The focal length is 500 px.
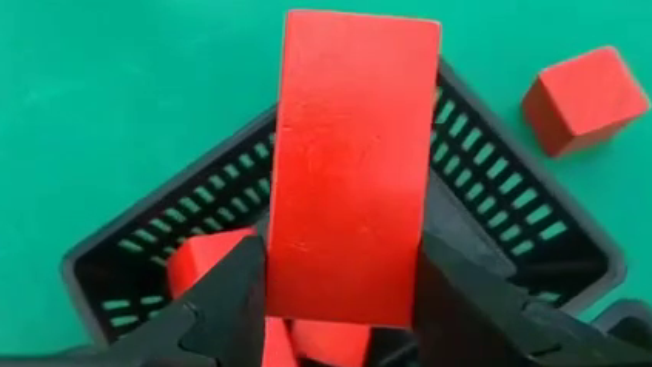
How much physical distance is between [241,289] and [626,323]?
0.127 meters

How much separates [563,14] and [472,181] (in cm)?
10.3

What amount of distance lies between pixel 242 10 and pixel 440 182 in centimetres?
13.0

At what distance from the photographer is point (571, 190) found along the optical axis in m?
0.212

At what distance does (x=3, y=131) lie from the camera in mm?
240

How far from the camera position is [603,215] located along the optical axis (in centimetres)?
20.8

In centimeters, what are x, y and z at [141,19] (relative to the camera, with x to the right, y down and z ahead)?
(-9.7, -8.6, 25.1)

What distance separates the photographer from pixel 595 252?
155 millimetres

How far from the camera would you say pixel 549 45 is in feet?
0.752

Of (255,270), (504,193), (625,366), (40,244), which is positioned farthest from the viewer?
(40,244)

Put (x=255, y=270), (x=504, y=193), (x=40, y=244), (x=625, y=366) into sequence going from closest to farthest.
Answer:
(x=625, y=366), (x=255, y=270), (x=504, y=193), (x=40, y=244)

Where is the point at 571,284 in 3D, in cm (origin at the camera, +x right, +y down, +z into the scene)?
(7.5, 3.1, 16.0)

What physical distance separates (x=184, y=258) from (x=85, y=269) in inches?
1.34

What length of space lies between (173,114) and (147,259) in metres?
0.078

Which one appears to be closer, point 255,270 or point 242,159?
point 255,270

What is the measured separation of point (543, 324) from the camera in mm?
68

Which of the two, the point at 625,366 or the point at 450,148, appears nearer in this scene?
the point at 625,366

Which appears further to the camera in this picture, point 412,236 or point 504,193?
point 504,193

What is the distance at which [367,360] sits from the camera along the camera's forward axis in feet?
0.644

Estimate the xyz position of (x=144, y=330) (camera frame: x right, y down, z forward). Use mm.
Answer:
(-24, 19, 63)

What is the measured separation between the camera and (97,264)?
0.170 meters

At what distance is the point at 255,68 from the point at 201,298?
18.2cm

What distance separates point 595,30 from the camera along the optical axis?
23.0 cm
